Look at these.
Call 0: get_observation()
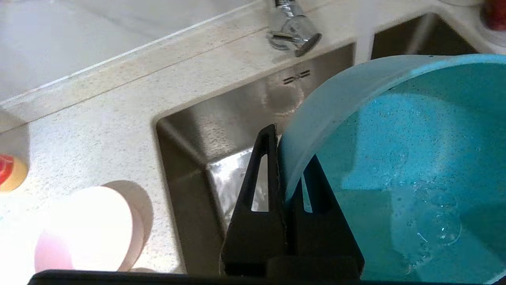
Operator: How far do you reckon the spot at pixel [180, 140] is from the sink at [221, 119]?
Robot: Roughly 8.6 cm
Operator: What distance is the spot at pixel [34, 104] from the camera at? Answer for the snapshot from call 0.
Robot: Roughly 46.7 cm
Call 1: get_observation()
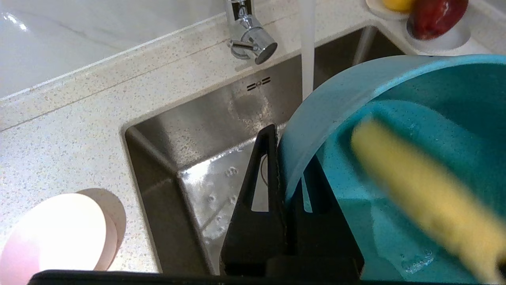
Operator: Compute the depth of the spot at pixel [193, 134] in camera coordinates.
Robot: Roughly 53.1 cm
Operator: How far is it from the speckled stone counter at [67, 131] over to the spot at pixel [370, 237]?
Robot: Roughly 49.5 cm
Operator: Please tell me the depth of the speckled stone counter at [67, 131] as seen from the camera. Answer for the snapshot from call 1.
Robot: Roughly 44.5 cm
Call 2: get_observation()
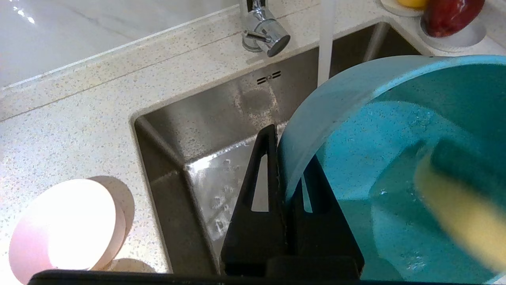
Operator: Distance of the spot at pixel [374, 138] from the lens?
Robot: Roughly 15.4 cm
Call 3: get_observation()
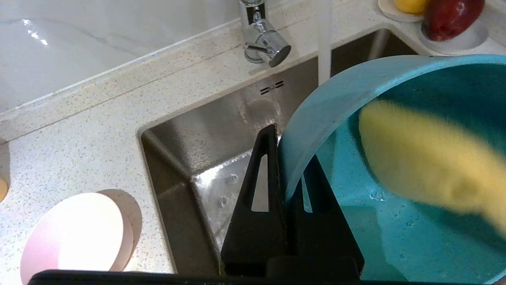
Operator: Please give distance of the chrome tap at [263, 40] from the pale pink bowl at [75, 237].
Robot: Roughly 42.0 cm
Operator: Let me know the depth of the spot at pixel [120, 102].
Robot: Roughly 48.8 cm
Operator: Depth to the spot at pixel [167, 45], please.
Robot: Roughly 49.6 cm
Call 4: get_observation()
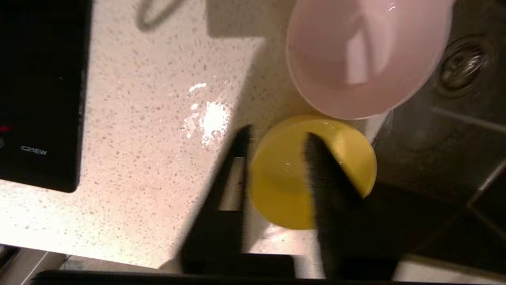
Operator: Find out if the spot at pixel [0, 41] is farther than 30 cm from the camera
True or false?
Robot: False
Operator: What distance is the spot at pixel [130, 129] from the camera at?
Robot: Roughly 23.5 cm
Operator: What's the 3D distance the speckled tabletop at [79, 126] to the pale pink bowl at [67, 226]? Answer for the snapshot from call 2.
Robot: Roughly 17.0 cm
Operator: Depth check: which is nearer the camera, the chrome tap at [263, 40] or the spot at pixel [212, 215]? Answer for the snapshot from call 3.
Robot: The chrome tap at [263, 40]
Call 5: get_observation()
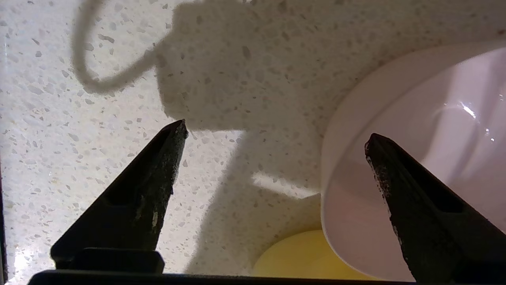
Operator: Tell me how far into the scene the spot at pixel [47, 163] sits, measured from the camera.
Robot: Roughly 17.3 cm
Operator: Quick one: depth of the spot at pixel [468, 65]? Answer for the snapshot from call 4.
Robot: Roughly 48.4 cm
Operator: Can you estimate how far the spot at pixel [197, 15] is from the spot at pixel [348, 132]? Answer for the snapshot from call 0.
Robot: Roughly 39.9 cm
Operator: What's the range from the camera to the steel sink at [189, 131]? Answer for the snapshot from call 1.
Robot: Roughly 51.7 cm
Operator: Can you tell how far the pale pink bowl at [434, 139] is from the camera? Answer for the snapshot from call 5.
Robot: Roughly 15.7 cm
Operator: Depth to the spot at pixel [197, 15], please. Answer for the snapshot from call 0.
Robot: Roughly 45.1 cm
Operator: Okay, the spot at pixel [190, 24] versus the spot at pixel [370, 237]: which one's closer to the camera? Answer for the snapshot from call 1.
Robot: The spot at pixel [370, 237]
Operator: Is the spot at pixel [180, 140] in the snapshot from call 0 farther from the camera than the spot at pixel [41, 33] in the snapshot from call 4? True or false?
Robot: True
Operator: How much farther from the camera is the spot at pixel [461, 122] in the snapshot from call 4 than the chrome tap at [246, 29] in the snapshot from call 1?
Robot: 10.3 cm
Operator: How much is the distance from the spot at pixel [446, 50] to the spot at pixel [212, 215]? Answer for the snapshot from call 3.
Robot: Roughly 53.8 cm
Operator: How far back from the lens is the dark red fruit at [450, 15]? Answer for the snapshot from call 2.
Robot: Roughly 39.7 cm
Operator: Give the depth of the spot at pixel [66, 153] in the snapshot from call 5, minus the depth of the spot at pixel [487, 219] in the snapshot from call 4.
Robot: -39.8 cm
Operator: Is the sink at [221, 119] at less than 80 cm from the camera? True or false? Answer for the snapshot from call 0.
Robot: True
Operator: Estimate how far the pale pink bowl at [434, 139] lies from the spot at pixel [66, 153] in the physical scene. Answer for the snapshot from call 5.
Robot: Roughly 23.8 cm
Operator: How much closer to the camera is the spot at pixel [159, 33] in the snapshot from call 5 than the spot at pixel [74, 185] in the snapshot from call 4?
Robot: 11.2 cm
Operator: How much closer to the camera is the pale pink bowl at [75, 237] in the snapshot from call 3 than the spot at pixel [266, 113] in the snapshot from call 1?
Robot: 21.3 cm
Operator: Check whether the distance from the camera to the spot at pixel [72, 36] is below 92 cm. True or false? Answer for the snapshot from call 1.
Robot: True
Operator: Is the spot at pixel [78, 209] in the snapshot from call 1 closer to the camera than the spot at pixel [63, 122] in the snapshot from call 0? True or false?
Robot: True
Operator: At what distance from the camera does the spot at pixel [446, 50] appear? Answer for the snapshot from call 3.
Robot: Roughly 42.9 cm
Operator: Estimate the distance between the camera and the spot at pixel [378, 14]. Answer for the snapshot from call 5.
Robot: Roughly 13.6 cm
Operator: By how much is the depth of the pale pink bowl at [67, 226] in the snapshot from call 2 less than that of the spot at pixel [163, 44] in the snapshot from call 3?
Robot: 13.1 cm
